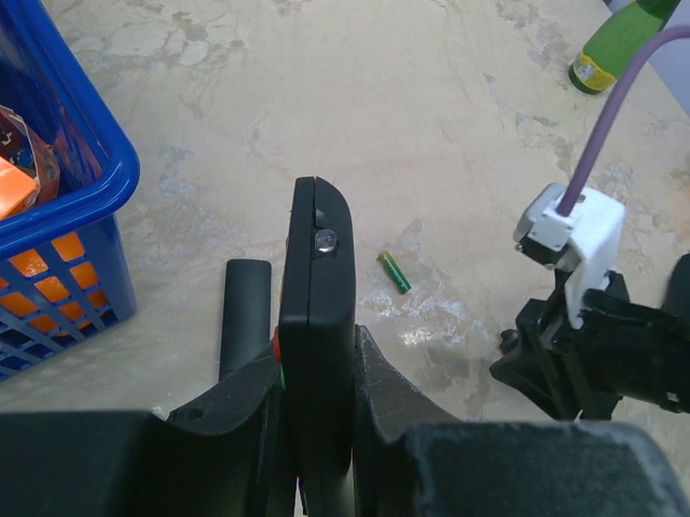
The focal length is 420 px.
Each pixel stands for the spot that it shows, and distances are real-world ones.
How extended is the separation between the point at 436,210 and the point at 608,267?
0.689 feet

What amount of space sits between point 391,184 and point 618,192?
1.021 feet

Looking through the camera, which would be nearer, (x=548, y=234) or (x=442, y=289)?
(x=548, y=234)

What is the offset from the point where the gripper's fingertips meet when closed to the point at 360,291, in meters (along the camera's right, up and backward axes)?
(0.016, -0.003, -0.238)

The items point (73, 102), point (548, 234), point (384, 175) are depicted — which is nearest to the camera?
point (73, 102)

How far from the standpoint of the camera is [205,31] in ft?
1.54

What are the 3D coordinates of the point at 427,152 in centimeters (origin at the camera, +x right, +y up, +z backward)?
(8.6, 12.5, -47.8)

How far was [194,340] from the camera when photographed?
333mm

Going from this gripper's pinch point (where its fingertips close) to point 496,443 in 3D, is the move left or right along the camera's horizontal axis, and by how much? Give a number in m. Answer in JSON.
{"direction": "right", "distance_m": 0.019}

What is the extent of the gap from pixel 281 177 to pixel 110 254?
0.22 meters

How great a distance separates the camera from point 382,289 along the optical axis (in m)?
0.39

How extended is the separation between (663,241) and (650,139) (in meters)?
0.18

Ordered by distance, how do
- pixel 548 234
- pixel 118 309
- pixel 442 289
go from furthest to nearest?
1. pixel 442 289
2. pixel 118 309
3. pixel 548 234

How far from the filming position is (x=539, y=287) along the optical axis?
0.44 meters

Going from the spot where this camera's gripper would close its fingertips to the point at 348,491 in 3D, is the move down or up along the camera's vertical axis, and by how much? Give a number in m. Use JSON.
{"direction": "down", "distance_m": 0.035}

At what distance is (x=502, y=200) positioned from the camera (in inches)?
18.78

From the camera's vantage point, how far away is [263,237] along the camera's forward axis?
1.261 ft

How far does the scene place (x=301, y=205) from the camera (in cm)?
9.3

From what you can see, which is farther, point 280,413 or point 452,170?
point 452,170

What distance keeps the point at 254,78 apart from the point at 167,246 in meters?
0.22

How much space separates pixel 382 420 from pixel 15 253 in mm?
141

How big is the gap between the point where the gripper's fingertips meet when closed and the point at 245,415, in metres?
0.08

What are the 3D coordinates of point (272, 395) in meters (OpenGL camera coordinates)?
(-0.016, -0.027, -0.084)

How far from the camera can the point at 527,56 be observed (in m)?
0.60

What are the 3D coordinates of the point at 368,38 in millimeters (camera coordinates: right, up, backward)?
(21, 286, -533)

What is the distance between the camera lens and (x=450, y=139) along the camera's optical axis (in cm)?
49.5

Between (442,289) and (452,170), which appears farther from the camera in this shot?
(452,170)
